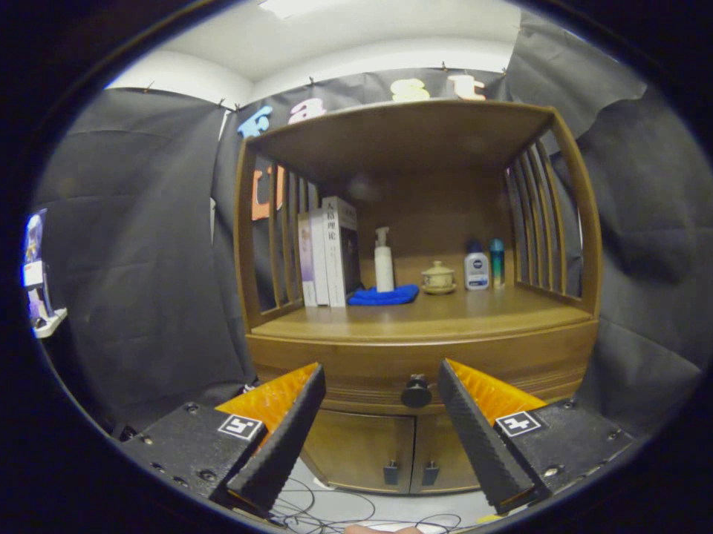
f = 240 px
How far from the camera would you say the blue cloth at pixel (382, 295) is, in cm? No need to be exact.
50 centimetres
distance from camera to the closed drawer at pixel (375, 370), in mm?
290 millimetres
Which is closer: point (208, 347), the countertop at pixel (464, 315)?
the countertop at pixel (464, 315)
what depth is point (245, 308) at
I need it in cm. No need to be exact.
35 centimetres
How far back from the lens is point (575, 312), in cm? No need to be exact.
23 centimetres
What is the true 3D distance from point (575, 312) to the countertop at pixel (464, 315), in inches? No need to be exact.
7 inches
